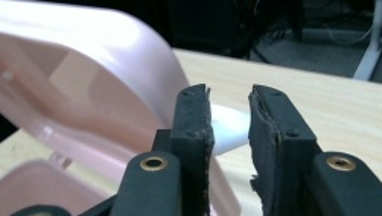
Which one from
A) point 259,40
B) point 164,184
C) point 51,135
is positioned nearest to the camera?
point 164,184

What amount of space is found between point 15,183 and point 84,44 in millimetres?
226

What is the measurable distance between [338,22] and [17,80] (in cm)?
204.1

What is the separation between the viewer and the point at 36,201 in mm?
323

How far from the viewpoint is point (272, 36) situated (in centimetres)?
194.8

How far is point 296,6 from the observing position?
60.90 inches

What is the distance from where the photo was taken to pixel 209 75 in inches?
23.63

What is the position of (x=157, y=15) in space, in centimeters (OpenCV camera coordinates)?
(-16.6, -46.3, 164.4)

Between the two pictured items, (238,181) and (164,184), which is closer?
(164,184)

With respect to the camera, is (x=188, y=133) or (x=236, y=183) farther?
(x=236, y=183)

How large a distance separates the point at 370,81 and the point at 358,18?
2.048 ft

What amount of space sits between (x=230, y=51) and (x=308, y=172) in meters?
1.754

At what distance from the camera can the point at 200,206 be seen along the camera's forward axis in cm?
8.1

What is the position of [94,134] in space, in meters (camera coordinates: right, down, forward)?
(-0.073, 0.020, 0.258)

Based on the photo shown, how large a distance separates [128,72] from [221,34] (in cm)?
169.0

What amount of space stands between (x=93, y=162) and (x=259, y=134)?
199mm

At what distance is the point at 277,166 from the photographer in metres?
0.079

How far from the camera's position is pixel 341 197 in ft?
0.199

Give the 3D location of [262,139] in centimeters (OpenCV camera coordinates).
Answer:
(1.9, 0.8, 9.0)

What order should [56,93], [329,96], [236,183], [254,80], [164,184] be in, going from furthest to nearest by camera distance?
[254,80] > [329,96] > [236,183] > [56,93] > [164,184]

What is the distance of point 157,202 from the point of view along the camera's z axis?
6.1cm

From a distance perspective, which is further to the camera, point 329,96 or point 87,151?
point 329,96

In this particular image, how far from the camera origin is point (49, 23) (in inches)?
6.02
